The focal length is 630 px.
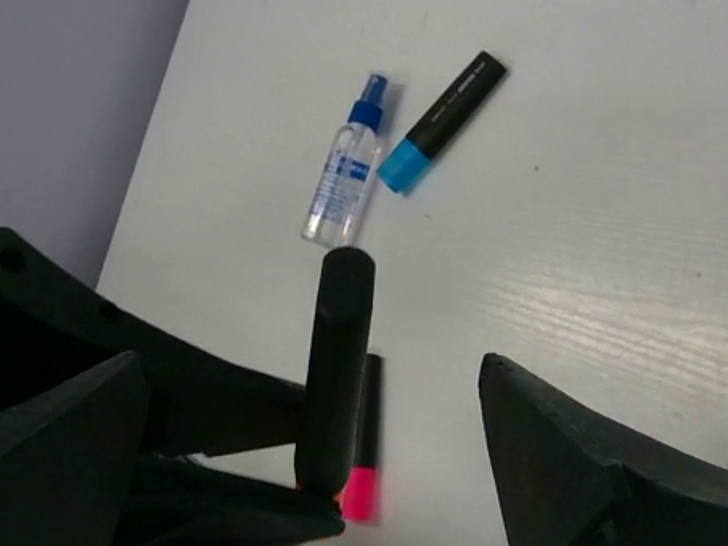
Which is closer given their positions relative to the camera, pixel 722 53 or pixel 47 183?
pixel 722 53

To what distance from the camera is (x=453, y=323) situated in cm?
38.6

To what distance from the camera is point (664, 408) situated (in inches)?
11.78

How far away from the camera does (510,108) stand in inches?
15.62

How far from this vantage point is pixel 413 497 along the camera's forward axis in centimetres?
37.4

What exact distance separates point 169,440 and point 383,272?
24.5cm

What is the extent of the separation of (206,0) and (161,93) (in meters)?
0.113

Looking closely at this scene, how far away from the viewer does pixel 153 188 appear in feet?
2.195

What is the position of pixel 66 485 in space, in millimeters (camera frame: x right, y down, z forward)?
(-51, 37, 104)

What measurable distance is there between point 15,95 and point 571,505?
0.726m

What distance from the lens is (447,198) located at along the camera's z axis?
41.1cm

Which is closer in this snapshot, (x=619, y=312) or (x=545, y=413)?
(x=545, y=413)

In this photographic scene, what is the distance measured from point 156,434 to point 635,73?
306 millimetres

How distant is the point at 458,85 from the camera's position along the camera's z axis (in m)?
0.410

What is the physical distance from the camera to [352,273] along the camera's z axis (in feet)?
0.445

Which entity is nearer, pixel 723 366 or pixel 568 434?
pixel 568 434

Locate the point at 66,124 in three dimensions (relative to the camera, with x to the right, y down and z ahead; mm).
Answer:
(-335, -167, 696)

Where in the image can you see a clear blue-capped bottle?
[341, 167]

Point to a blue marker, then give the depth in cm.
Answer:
[442,122], 41.2 cm
